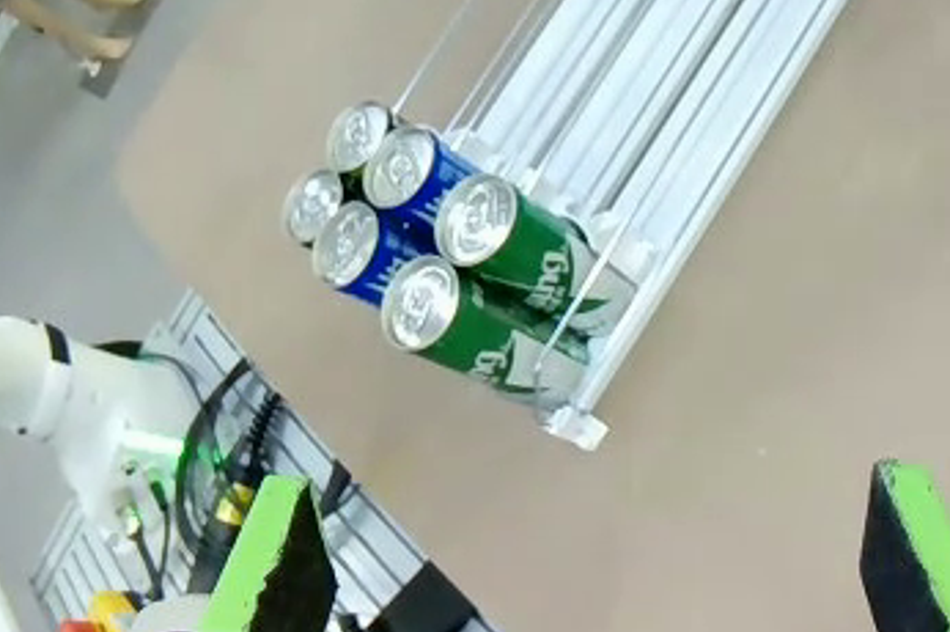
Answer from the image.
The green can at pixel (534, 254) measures 4.8 centimetres across.
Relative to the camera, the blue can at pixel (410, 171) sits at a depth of 55.5 centimetres.
